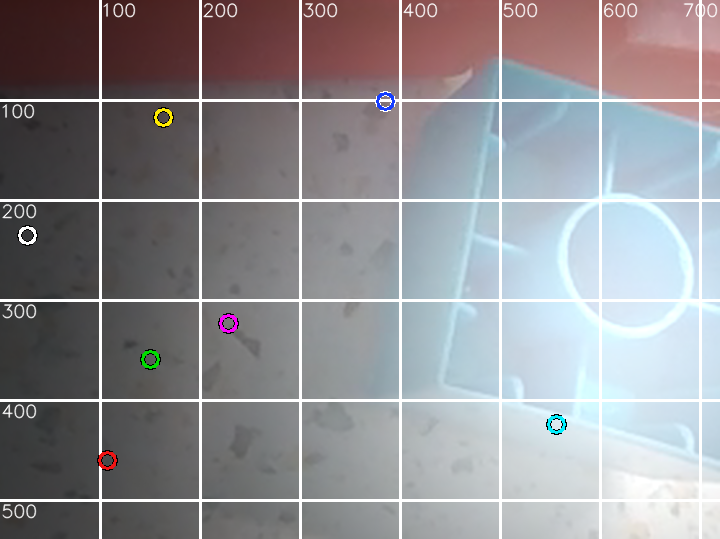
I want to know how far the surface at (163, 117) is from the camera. around 0.109 m
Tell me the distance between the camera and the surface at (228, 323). around 0.108 m
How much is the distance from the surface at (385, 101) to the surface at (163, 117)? around 0.026 m
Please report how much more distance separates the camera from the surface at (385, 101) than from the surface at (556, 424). around 0.022 m
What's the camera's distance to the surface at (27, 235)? around 0.103 m
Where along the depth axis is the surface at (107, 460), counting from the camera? around 0.101 m
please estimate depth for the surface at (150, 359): around 0.104 m
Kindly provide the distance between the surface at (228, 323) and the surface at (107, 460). around 0.019 m
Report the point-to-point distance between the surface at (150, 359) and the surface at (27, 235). around 0.018 m
